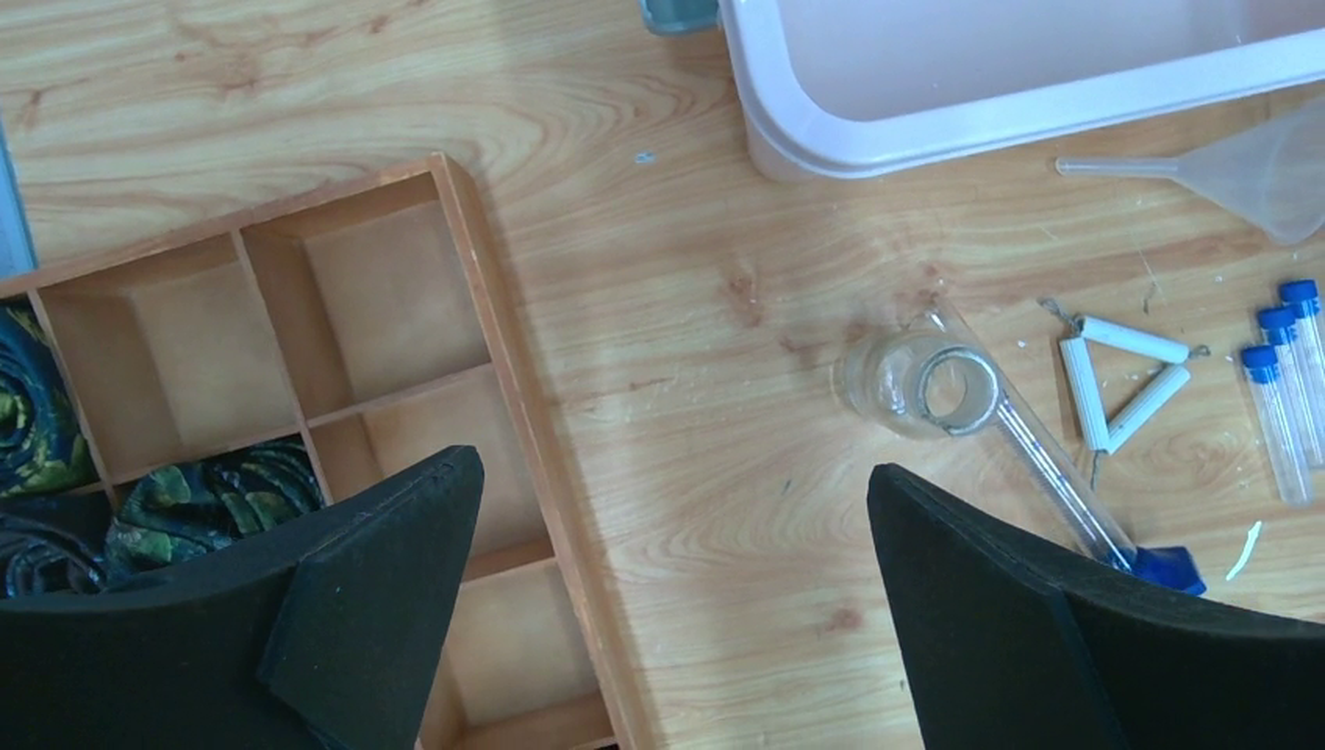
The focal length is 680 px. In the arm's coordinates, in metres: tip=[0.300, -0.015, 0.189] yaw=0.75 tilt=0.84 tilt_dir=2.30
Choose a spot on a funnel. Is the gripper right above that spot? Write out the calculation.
Funnel: pixel (1258, 171)
Where the gripper would land: (666, 407)
Offset right in the image: about 0.267 m
Offset up in the image: about 0.113 m
Image right, in the arm's axes = (cos(yaw), sin(yaw)) = (cos(0.75), sin(0.75)) = (0.732, 0.682)
Image up, in the arm's axes = (-sin(yaw), cos(yaw)) = (-0.682, 0.732)
Move = offset right * image right + offset up * image up = 0.267 * (0.732, 0.682) + 0.113 * (-0.682, 0.732) = (0.118, 0.265) m
New position = tip + move = (0.300, -0.015) + (0.118, 0.265) = (0.418, 0.250) m
Length of the move = sqrt(0.118^2 + 0.265^2) = 0.290 m
Lined up (within 0.02 m)? 0.290 >= 0.02, so no
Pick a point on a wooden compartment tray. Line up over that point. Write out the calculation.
Wooden compartment tray: pixel (310, 319)
Where the gripper would land: (666, 407)
Offset right in the image: about -0.159 m
Offset up in the image: about 0.039 m
Image right, in the arm's axes = (cos(yaw), sin(yaw)) = (cos(0.75), sin(0.75)) = (0.732, 0.682)
Image up, in the arm's axes = (-sin(yaw), cos(yaw)) = (-0.682, 0.732)
Move = offset right * image right + offset up * image up = -0.159 * (0.732, 0.682) + 0.039 * (-0.682, 0.732) = (-0.143, -0.080) m
New position = tip + move = (0.300, -0.015) + (-0.143, -0.080) = (0.157, -0.095) m
Length of the move = sqrt((-0.143)^2 + (-0.080)^2) = 0.164 m
Already lined up (within 0.02 m)? 0.164 >= 0.02, so no
